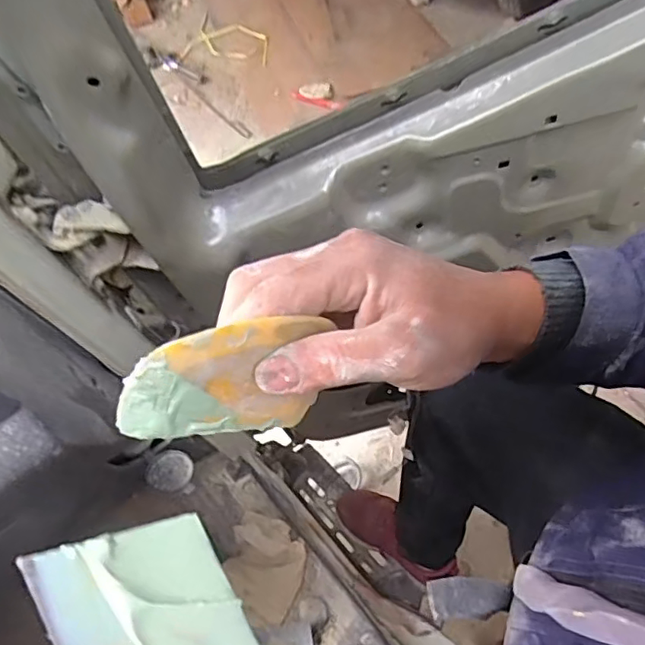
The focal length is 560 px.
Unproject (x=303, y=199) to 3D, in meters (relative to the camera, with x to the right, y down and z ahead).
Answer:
(-0.013, -0.106, 0.522)

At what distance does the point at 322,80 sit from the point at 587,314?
2435mm

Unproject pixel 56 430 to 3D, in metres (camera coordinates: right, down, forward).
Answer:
(-0.177, 0.076, 0.402)

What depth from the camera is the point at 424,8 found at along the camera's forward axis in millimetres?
2622

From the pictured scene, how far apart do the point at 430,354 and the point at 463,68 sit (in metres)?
0.304

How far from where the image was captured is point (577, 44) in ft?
1.448

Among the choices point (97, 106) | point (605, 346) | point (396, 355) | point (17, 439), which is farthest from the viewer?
point (97, 106)

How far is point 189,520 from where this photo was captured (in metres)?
0.275

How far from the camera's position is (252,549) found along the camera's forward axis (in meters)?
0.852

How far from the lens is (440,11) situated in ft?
8.485

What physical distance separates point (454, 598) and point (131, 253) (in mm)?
428

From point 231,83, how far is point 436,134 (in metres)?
2.343

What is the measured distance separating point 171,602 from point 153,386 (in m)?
0.098

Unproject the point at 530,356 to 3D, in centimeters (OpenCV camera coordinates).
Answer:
(12.2, 2.0, 31.8)

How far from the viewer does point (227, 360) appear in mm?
249

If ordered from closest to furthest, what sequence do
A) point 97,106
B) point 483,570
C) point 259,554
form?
point 97,106, point 259,554, point 483,570

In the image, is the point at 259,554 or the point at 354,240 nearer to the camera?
the point at 354,240

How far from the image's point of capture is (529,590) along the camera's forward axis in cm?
32.3

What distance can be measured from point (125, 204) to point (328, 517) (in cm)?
84.0

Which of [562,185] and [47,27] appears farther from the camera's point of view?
[562,185]

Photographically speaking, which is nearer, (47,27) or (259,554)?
(47,27)

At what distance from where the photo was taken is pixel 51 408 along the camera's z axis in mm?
425

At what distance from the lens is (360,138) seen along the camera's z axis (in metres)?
0.491
